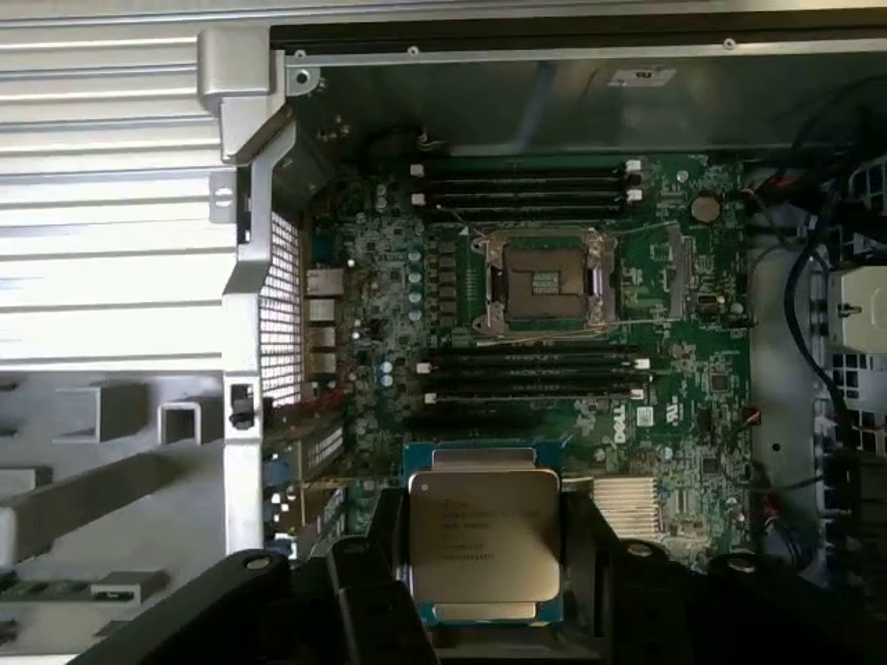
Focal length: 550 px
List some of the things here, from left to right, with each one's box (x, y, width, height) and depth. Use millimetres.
- green computer motherboard: [310, 155, 445, 413], 381 mm
- silver CPU socket: [471, 229, 146, 108], 383 mm
- silver heat sink: [592, 477, 69, 63], 372 mm
- black cable: [766, 75, 121, 109], 345 mm
- black cable: [783, 180, 69, 262], 337 mm

